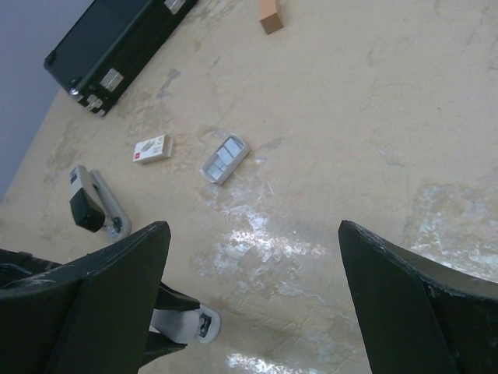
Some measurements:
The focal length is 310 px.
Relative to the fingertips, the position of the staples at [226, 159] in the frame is higher.
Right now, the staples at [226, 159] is 8.3 in from the gripper tips.
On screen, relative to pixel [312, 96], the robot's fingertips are lower.
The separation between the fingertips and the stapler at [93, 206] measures 11.4 in.
